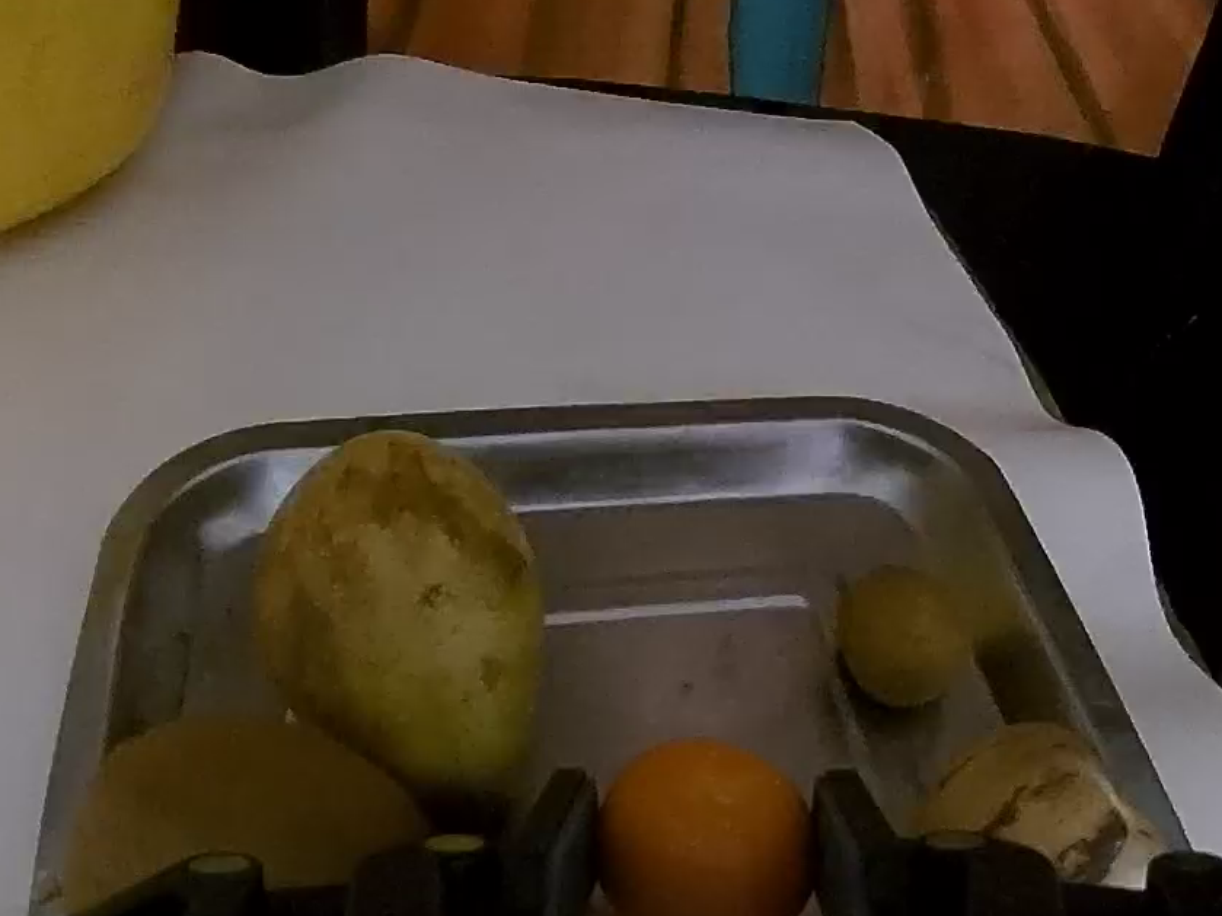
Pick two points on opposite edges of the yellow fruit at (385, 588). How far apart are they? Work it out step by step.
Real size ≈ 5.4 cm
Edges: (275, 514), (537, 689)
Size in pixels = √((537 − 275)² + (689 − 514)²) = 315 px
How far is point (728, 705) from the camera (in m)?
0.214
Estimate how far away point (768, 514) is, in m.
0.251
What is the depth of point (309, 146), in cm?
36.8
